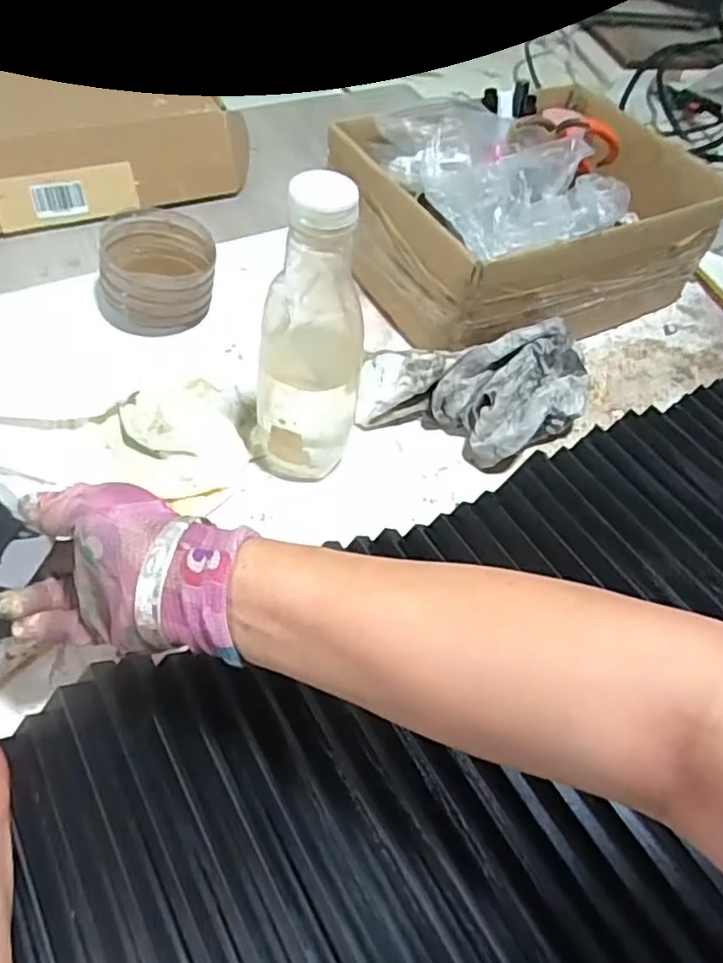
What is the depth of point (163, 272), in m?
0.588
